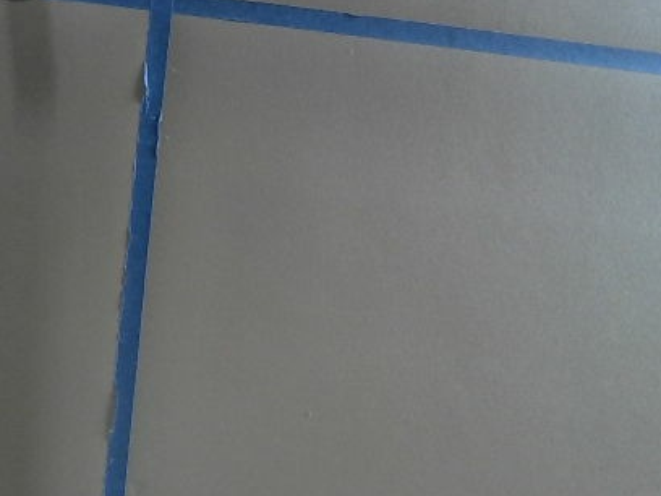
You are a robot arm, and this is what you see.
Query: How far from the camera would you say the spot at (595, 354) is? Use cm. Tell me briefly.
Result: 38.7 cm.
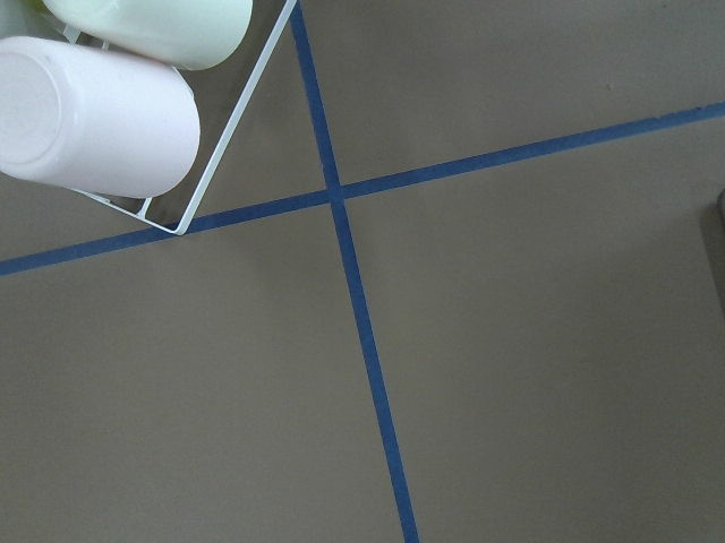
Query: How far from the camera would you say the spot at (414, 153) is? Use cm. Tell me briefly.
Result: 37.4 cm.
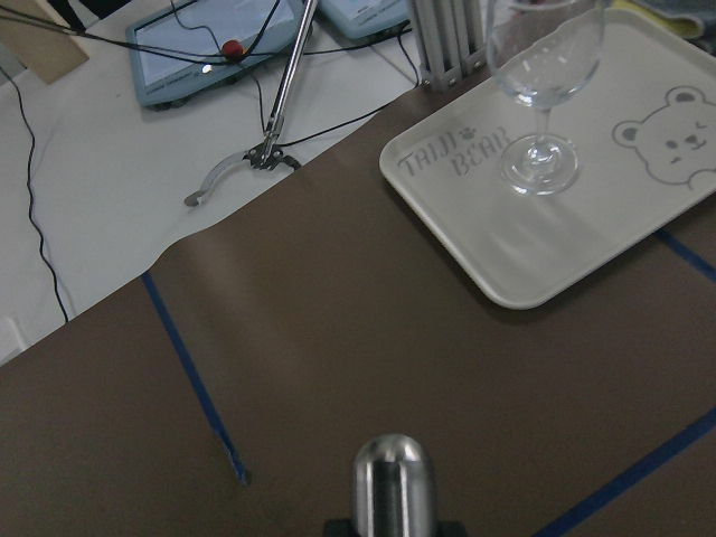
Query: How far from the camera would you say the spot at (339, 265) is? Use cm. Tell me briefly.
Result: 45.7 cm.
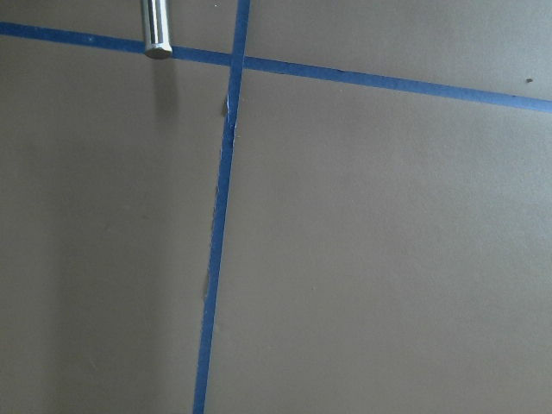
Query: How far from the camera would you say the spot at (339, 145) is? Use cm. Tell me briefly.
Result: 34.5 cm.
